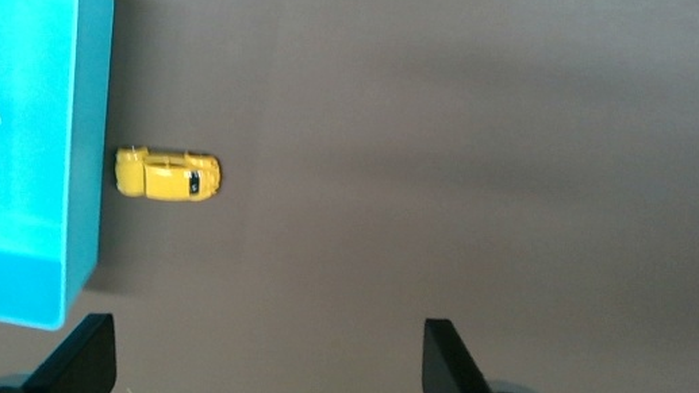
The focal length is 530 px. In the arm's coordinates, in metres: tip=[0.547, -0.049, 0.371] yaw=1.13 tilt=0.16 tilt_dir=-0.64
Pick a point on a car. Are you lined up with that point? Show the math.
Car: at (169, 177)
Where the gripper would land: (304, 121)
Offset right in the picture ≈ -0.133 m
Offset up in the picture ≈ -0.051 m
Picture right, in the arm's axes = (cos(yaw), sin(yaw)) = (cos(1.13), sin(1.13)) = (0.427, 0.904)
Picture up, in the arm's axes = (-sin(yaw), cos(yaw)) = (-0.904, 0.427)
Move = offset right × picture right + offset up × picture up = -0.133 × (0.427, 0.904) + (-0.051) × (-0.904, 0.427) = (-0.011, -0.142) m
Target = tip + move = (0.547, -0.049) + (-0.011, -0.142) = (0.536, -0.191) m
Length of the move = √((-0.011)² + (-0.142)²) = 0.142 m
Lined up (within 0.02 m)? 0.142 ≥ 0.02, so no
